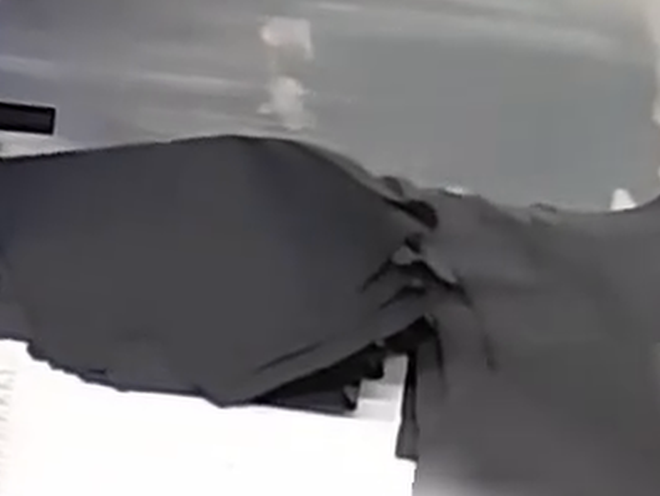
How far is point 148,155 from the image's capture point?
661 millimetres

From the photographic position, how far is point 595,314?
56.9 cm

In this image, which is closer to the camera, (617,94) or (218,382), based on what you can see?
(218,382)

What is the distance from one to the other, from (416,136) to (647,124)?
17.2 centimetres

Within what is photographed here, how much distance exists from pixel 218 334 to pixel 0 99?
0.359 metres

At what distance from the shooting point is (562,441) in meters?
0.516

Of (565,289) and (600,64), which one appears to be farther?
(600,64)

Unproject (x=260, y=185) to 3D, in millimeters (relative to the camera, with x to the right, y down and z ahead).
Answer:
(-34, -31, 633)

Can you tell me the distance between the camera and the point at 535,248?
2.049 feet

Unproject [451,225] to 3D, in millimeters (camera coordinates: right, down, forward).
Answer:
(61, -11, 651)

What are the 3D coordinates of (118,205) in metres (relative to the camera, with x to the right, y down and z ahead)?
(-0.102, -0.020, 0.617)

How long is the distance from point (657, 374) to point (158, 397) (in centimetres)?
20.6

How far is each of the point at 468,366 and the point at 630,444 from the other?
7.6 centimetres

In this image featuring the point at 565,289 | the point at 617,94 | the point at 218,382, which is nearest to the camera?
the point at 218,382

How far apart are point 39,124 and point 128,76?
0.216 ft

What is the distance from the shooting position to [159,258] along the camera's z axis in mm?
581

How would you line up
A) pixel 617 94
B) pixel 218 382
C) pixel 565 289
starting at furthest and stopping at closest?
pixel 617 94 → pixel 565 289 → pixel 218 382

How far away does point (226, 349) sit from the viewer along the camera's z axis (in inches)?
20.81

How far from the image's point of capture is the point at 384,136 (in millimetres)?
893

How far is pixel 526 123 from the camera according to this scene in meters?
0.906

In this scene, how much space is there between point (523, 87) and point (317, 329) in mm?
432

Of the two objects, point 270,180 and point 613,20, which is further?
point 613,20

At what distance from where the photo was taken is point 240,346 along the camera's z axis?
1.742 ft
